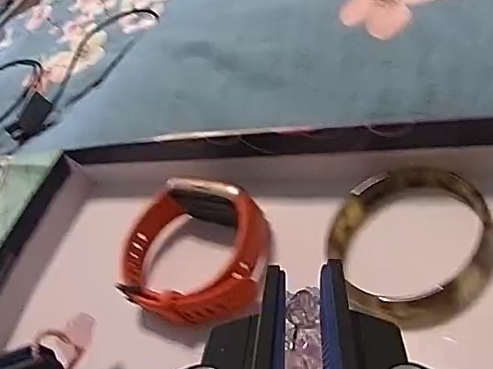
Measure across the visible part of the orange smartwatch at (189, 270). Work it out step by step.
Real size ≈ 6.1 cm
Opposite edges: (176, 322), (213, 181)
Size in pixels = sqrt((213 - 176)^2 + (322 - 181)^2) = 146 px
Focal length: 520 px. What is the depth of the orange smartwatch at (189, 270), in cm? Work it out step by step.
Distance from the camera = focal length * real size / size in pixels = 520 * 6.1 / 146 = 21.7 cm
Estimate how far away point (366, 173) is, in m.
0.21
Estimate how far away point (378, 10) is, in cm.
41.8
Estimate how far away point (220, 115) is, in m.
0.44
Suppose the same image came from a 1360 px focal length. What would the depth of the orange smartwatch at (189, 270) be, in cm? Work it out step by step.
Distance from the camera = focal length * real size / size in pixels = 1360 * 6.1 / 146 = 56.8 cm
